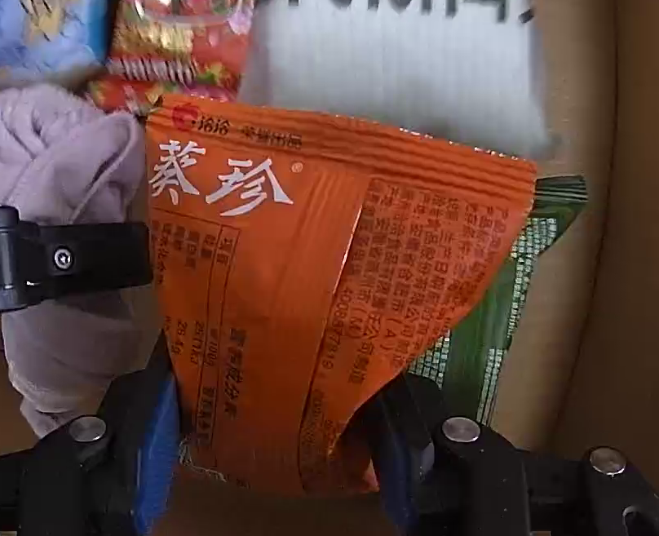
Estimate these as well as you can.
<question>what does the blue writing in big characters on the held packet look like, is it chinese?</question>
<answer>it's chinese, but white, not blue</answer>
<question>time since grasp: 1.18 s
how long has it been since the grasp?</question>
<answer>it's been 1.18 seconds since the grasp.</answer>
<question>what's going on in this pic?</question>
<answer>a gripper is holding a packet over a cardboard box that has other packets and a bunched-up cloth in it.</answer>
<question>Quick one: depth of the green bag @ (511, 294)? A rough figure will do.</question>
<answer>14 cm.</answer>
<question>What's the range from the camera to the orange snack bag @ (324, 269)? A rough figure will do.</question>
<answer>8 cm.</answer>
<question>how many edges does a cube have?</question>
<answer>12 edges</answer>
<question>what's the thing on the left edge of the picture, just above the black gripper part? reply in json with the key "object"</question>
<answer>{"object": "crumpled light purple-grey cloth"}</answer>
